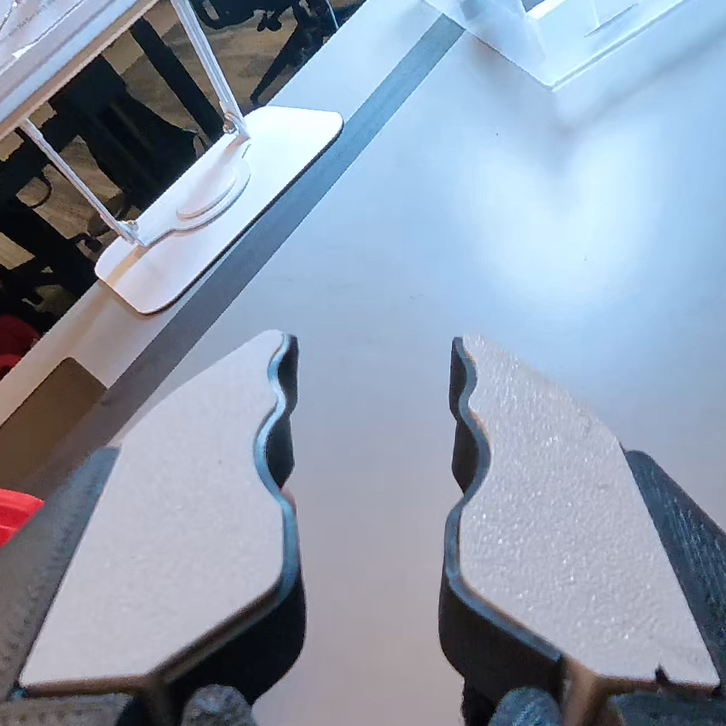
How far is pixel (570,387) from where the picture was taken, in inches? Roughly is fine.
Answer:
About 10 in
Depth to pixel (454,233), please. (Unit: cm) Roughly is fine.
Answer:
About 34 cm
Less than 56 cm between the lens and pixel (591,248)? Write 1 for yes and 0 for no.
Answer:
1
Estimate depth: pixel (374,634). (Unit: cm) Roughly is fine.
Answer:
About 22 cm
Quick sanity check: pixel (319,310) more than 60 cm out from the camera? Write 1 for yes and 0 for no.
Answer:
0
